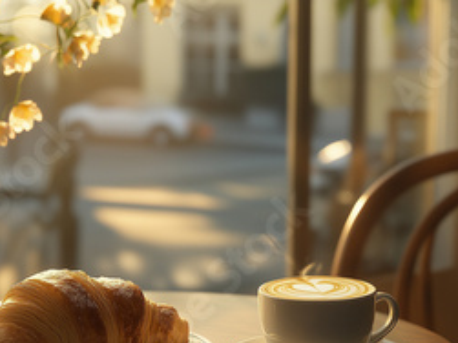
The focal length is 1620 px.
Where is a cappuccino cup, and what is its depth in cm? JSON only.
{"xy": [322, 323], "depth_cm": 119.2}
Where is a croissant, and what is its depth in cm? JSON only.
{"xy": [68, 331], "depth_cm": 117.5}
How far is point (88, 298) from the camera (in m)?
1.19
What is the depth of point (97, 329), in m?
1.18
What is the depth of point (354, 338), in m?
1.20
